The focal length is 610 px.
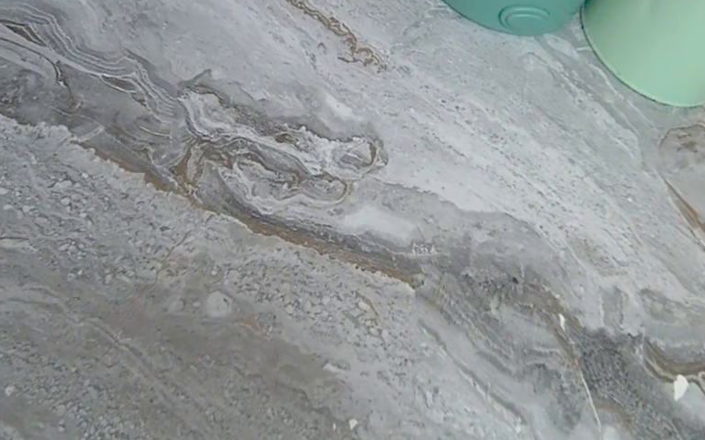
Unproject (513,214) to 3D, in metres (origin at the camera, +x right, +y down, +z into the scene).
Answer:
(0.081, -0.004, 0.307)

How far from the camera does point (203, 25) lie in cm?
31.4

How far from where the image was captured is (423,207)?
0.976 ft

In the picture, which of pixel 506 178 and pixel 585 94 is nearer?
pixel 506 178

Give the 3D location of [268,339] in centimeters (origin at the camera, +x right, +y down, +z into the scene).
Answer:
(-3.3, 4.3, 25.7)

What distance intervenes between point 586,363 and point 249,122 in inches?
7.41

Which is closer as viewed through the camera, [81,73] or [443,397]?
[443,397]

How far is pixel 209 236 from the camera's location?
10.59 inches

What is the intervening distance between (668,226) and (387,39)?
18.1 cm

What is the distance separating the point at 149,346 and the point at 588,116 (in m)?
0.26

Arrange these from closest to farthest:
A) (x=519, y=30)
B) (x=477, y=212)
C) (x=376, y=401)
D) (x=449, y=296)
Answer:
(x=376, y=401), (x=449, y=296), (x=477, y=212), (x=519, y=30)

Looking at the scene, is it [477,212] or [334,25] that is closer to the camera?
[477,212]

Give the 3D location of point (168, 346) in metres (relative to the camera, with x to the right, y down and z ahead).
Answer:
(-0.070, 0.044, 0.247)

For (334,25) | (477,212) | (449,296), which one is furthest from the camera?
(334,25)

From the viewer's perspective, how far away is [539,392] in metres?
0.27

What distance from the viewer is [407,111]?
0.32 m

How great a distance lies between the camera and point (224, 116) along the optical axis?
11.60 inches

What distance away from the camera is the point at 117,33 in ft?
0.99

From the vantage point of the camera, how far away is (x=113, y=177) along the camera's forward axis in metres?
0.27

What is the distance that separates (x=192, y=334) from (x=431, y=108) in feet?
0.53

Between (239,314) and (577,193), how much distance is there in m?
0.18

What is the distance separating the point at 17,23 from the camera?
0.29 m

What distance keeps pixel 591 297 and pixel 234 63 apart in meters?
0.21
